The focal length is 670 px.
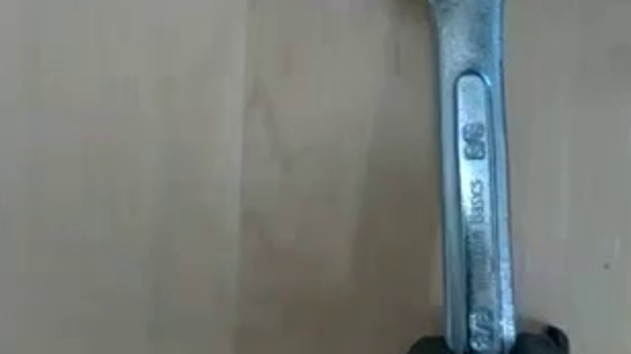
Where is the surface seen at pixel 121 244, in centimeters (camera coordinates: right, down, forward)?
(-2.5, 0.9, 9.2)

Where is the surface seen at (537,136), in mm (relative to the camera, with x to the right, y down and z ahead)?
(31, -6, 90)

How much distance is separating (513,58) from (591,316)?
0.126 feet

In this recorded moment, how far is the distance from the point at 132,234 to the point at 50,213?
1.1cm

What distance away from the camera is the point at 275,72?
91 mm

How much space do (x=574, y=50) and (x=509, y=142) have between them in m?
0.02

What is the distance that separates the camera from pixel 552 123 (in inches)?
3.56

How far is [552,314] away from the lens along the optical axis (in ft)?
0.29

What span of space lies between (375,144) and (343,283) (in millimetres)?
19

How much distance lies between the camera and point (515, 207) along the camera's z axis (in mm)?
90

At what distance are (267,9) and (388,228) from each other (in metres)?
0.03

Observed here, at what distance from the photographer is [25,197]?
9.3 cm

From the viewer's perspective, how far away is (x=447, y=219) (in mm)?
90

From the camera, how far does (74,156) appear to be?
0.306 ft

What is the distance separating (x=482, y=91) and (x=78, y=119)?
53mm

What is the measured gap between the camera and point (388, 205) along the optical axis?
91 mm

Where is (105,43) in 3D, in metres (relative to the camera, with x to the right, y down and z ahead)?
(-0.027, -0.017, 0.094)

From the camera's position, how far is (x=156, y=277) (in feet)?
0.30
